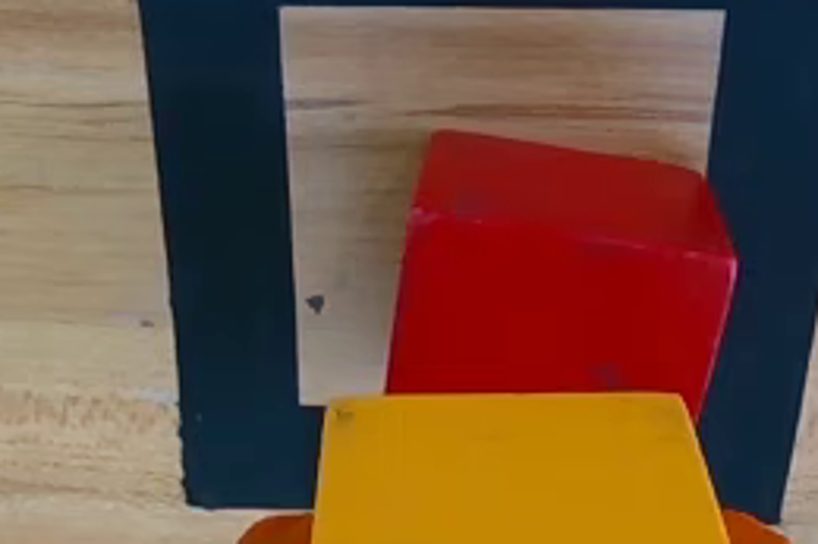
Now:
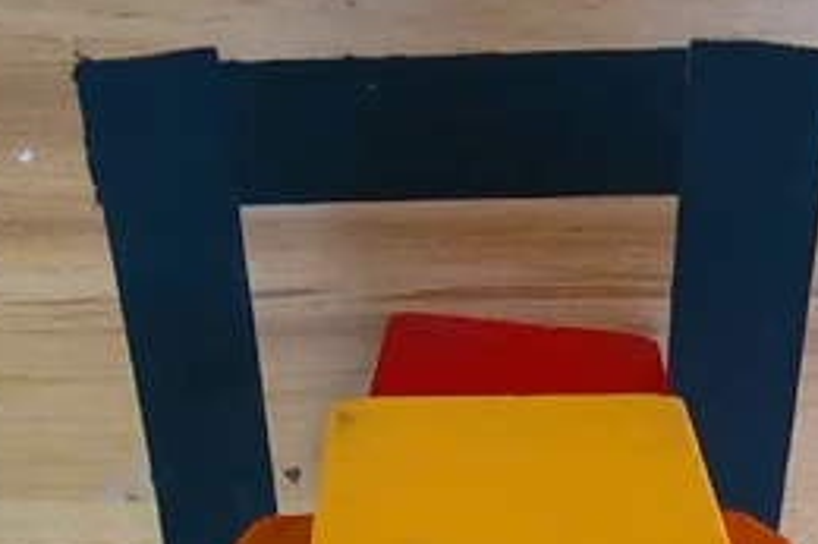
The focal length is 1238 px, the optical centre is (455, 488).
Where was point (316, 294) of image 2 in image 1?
[352, 105]
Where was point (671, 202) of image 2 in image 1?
[717, 19]
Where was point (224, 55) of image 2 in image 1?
out of view
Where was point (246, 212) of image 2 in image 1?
[286, 14]
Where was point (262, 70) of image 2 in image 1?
out of view
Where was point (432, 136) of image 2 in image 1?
out of view
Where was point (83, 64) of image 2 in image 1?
out of view
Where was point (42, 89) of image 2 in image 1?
out of view
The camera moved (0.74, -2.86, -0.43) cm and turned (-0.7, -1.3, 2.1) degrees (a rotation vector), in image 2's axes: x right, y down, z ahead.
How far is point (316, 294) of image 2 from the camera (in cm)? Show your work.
Same point in image 1: (352, 105)
Lens distortion: small
Without the rotation = (352, 105) rotated by (0.7, 1.3, -2.1) degrees = (366, 93)
Parallax in y = 93 − 294 = -201 px
Pixels from centre = 93 − 488 = -395 px
Depth = (focal length × move down − pixels from centre × move ahead) ÷ parallax = (1238 × (-2.86) − (-395) × (-0.43)) ÷ (-201) = (-3540.68 − 169.85) ÷ (-201) = -3710.53 ÷ (-201) = 18.5 cm
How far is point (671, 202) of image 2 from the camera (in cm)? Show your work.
Same point in image 1: (717, 19)
Lens distortion: small
Without the rotation = (717, 19) rotated by (0.7, 1.3, -2.1) degrees = (730, -11)
Parallax in y = -11 − 202 = -213 px
Pixels from centre = -11 − 488 = -499 px
Depth = (focal length × move down − pixels from centre × move ahead) ÷ parallax = (1238 × (-2.86) − (-499) × (-0.43)) ÷ (-213) = (-3540.68 − 214.57) ÷ (-213) = -3755.25 ÷ (-213) = 17.6 cm
